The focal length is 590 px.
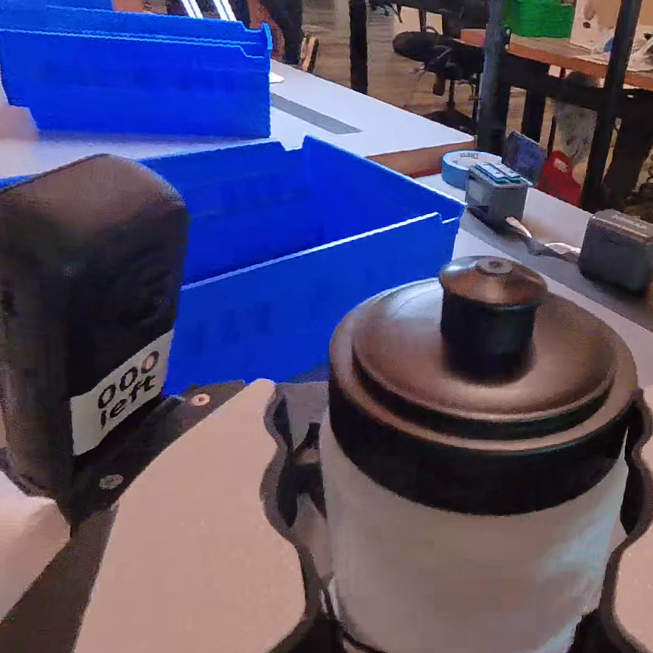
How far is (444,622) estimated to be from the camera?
0.383 feet

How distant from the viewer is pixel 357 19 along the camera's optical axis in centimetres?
330.7

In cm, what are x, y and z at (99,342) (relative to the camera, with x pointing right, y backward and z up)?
(-5.2, -16.4, -0.7)

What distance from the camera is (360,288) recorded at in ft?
1.48

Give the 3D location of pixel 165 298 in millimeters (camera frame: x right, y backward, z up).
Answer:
(-40, -180, 4)

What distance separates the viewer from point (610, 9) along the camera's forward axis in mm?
1903

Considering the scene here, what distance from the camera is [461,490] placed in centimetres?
10.1

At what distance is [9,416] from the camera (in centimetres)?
18.7

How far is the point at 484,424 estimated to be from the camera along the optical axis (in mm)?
98

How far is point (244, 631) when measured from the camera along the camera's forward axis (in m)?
0.07

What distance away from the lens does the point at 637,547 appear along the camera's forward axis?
0.233ft
